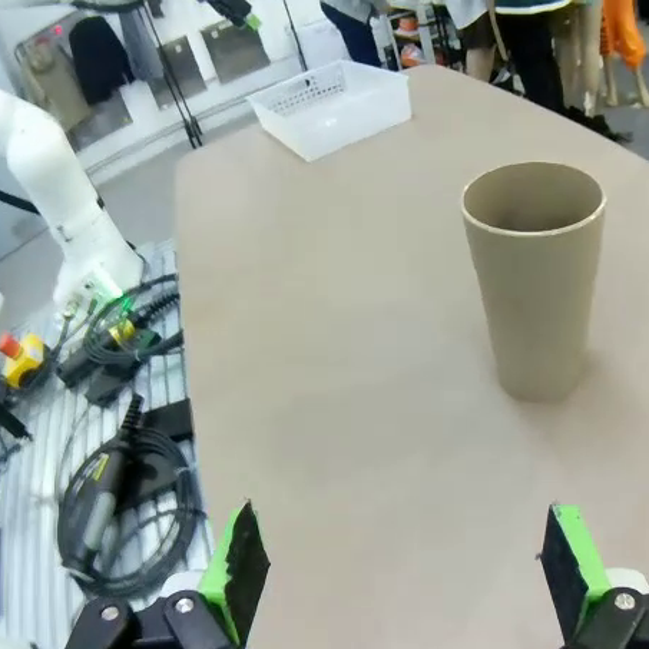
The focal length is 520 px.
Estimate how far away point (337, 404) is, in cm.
41.5
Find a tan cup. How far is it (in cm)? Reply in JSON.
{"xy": [532, 214], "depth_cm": 33.3}
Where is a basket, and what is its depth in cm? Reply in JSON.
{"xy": [331, 89], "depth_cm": 94.2}
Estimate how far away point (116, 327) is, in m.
0.769
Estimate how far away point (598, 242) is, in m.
0.277
